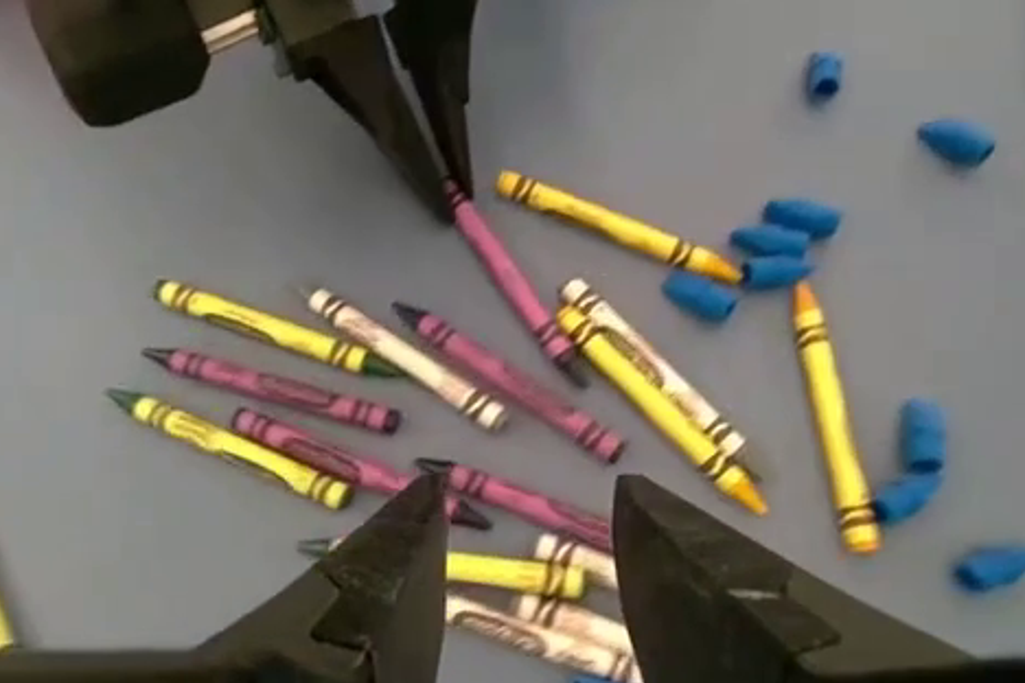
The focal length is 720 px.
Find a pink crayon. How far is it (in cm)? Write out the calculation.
Location: (222, 373)
Edges: (143, 352), (400, 424)
Apparent size = √((400 − 143)² + (424 − 352)²) = 267 px
Actual size ≈ 9.5 cm
Depth = focal length × actual size ÷ apparent size = 720 × 9.5 ÷ 267 = 25.6 cm
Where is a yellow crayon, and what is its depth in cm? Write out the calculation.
Location: (647, 239)
Edges: (498, 178), (741, 278)
Apparent size = √((741 − 498)² + (278 − 178)²) = 263 px
Actual size ≈ 9.2 cm
Depth = focal length × actual size ÷ apparent size = 720 × 9.2 ÷ 263 = 25.2 cm
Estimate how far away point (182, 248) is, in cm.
26.1
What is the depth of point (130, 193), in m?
0.269
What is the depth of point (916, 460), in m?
0.223
